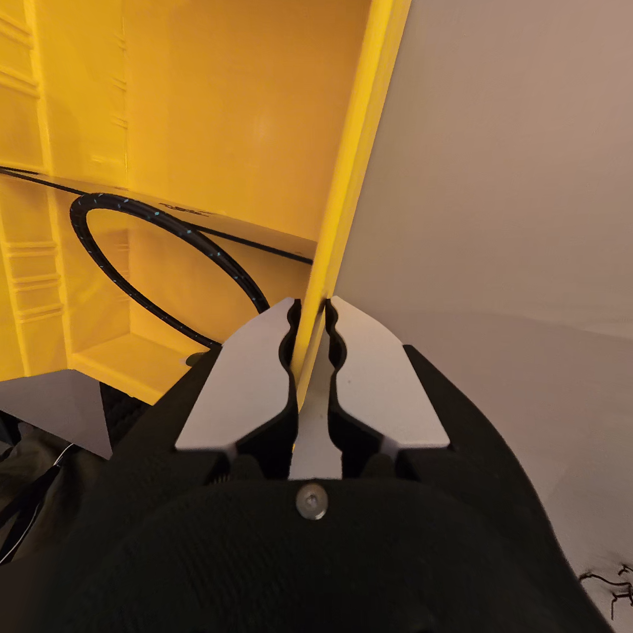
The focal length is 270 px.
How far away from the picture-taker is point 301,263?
0.617ft

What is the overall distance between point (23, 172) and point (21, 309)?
0.087 m

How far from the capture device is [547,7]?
0.123m

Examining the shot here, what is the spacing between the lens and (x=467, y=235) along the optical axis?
0.519ft

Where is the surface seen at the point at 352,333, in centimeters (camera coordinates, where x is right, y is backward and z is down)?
(1.4, -10.2, 0.6)

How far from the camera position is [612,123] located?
5.02 inches

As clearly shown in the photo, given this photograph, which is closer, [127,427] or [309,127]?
[309,127]

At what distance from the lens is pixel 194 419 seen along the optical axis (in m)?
0.070

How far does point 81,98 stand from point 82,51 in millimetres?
26

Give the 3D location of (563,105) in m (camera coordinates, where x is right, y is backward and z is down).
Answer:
(0.122, -0.131, -0.104)

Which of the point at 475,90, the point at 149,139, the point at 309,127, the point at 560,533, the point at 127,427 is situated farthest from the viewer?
the point at 127,427

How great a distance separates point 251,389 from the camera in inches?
3.09

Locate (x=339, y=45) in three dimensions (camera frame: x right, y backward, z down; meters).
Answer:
(0.013, -0.149, -0.152)

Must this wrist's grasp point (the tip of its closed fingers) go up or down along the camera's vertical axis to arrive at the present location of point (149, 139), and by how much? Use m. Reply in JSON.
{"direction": "up", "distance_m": 0.123}

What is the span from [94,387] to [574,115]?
0.462 m

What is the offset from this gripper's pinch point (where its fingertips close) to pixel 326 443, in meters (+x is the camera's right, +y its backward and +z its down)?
(0.010, -0.088, 0.118)

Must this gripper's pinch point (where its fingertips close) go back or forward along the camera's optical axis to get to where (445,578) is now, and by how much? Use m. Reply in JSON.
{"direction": "back", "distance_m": 0.104}

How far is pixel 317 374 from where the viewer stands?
21.6cm

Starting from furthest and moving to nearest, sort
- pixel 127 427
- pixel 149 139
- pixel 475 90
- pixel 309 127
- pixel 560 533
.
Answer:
pixel 127 427, pixel 560 533, pixel 149 139, pixel 309 127, pixel 475 90

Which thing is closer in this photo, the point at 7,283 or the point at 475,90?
the point at 475,90

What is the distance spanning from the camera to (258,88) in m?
0.167

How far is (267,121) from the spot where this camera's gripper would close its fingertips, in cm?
12.5

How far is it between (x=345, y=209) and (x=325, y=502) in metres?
0.098

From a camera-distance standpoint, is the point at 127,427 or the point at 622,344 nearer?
the point at 622,344

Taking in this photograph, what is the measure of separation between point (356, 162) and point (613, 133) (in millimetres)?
135

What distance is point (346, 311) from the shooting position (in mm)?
115

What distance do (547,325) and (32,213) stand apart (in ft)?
1.075
